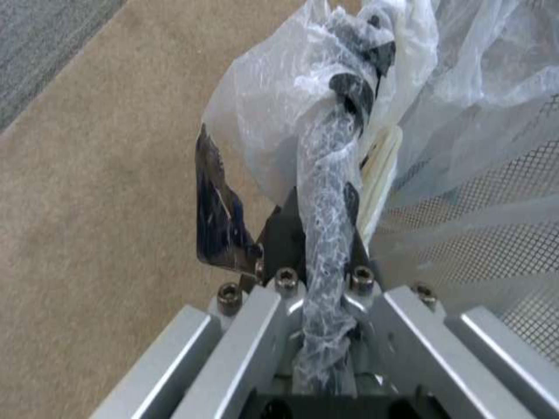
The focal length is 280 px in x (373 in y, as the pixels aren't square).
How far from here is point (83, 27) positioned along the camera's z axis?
0.488 metres

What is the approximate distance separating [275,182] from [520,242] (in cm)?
16.8

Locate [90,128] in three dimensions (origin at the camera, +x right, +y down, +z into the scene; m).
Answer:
(-0.285, -0.095, 0.424)

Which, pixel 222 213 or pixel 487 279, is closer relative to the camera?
pixel 222 213

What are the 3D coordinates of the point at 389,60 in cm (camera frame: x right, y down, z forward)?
(4.8, -5.1, 12.7)

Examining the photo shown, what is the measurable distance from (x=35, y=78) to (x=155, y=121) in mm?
198

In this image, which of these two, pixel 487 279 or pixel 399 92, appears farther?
pixel 487 279

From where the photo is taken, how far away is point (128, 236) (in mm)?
384

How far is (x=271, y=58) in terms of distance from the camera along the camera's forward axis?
0.137 meters

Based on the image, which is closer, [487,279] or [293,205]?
[293,205]

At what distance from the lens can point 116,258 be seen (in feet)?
1.222

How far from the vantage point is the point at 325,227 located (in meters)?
0.108

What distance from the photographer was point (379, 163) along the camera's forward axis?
0.492 ft

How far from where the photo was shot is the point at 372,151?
0.490 feet

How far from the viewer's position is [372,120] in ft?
0.447

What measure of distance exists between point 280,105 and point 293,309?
0.070 metres

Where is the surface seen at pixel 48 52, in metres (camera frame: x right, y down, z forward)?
(-0.382, -0.197, 0.463)

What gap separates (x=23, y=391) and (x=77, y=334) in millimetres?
63

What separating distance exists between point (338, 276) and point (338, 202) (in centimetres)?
2.1

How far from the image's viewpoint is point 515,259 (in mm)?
191

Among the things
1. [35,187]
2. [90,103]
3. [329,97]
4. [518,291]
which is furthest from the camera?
[90,103]

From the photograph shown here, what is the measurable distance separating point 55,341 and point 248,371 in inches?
14.90

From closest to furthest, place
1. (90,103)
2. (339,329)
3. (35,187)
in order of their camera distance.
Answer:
1. (339,329)
2. (35,187)
3. (90,103)
